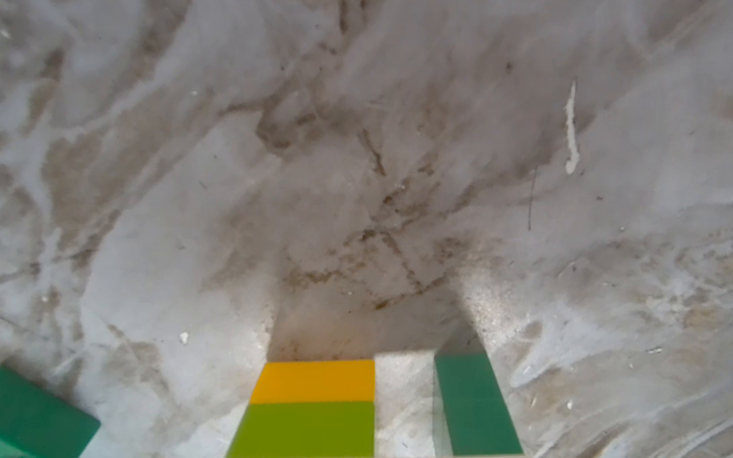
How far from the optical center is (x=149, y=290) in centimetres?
11.9

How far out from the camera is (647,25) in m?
0.098

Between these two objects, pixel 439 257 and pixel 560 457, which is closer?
pixel 439 257

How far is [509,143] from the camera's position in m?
0.106

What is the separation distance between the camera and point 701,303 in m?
0.119

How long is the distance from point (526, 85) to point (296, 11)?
0.166ft

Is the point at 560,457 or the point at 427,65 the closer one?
the point at 427,65

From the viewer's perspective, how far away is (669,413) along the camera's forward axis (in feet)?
0.431

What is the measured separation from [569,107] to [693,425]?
106 millimetres

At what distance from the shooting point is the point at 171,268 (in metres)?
0.117

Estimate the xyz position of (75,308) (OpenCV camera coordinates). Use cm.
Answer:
(-7.8, 2.0, 12.1)

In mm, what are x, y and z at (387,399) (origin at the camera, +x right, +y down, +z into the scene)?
(6, 49, 130)

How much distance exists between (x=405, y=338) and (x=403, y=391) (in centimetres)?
1.8

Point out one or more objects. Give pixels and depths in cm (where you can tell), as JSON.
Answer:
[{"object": "dark green brick", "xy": [479, 407]}, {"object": "yellow brick", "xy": [314, 381], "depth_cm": 11.3}, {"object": "lime brick", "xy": [304, 429], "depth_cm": 9.7}]

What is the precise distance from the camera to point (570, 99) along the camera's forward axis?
10.2 cm

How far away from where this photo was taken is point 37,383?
129 millimetres

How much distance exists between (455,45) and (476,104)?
12 mm
